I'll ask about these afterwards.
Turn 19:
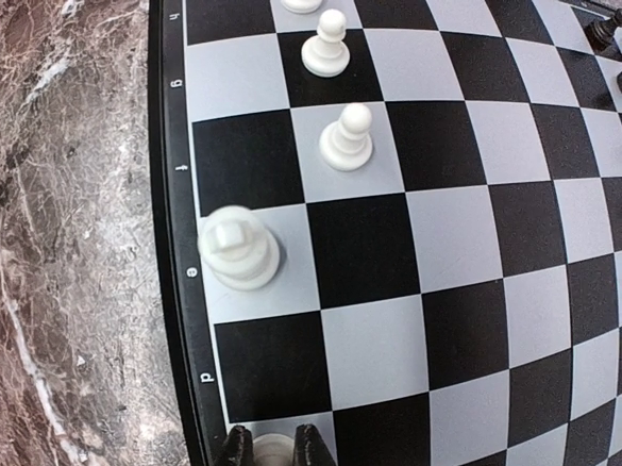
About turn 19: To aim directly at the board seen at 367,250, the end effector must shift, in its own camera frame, up.
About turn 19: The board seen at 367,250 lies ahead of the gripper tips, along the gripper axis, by 3.4cm.
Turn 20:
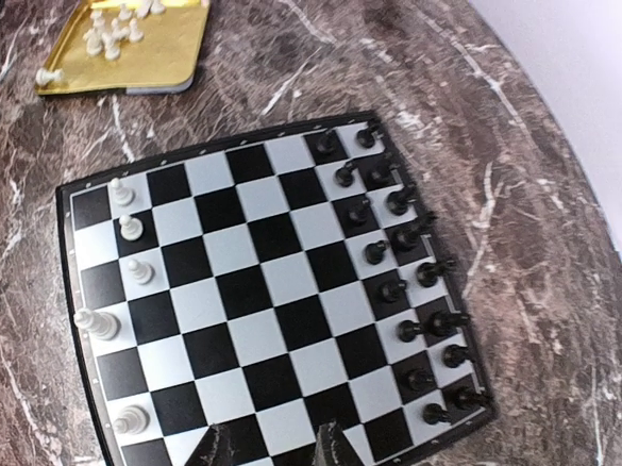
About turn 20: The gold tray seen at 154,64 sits 35.3cm from the gripper's fingertips.
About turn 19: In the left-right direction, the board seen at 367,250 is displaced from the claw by 2.8cm right.
